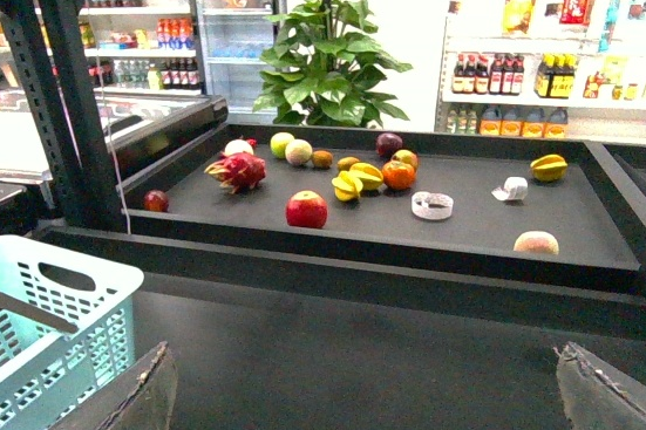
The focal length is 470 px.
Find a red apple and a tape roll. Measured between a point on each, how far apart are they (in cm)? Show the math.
Red apple: pixel (306, 205), depth ≈ 101.2 cm
Tape roll: pixel (428, 205), depth ≈ 110.9 cm
Offset across the image ≈ 28.7 cm
Depth offset = 110.9 - 101.2 = 9.7 cm
Straight-line distance = sqrt(offset across the image^2 + depth offset^2) = sqrt(28.7^2 + 9.7^2) = 30.3 cm
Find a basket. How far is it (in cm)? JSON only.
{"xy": [19, 375], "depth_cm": 42.5}
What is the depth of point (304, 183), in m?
1.266
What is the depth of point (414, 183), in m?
1.265
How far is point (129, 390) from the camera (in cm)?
8.0
